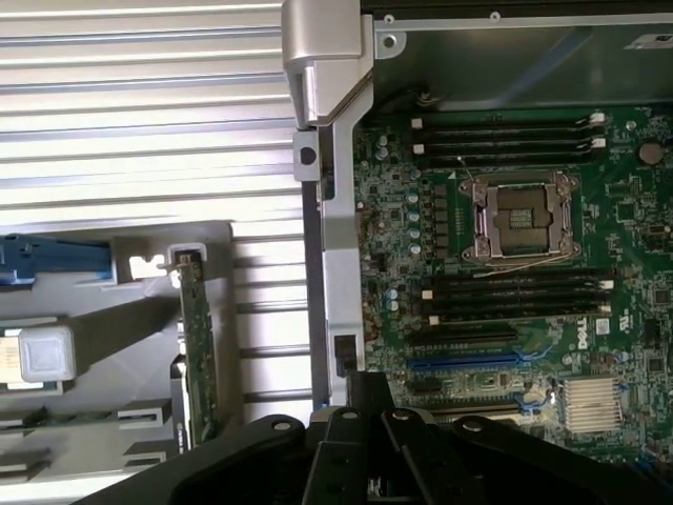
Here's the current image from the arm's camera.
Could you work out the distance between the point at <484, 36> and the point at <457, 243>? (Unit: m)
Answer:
I'd say 0.172 meters.
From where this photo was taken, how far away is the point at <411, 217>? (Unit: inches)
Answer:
Depth: 13.1 inches.
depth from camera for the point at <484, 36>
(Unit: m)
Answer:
Somewhere near 0.204 meters.
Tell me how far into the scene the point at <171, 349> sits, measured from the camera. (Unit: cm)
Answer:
Its depth is about 35.4 centimeters.
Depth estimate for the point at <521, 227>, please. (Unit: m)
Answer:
Somewhere near 0.342 meters.
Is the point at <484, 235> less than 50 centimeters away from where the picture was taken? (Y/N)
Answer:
Y
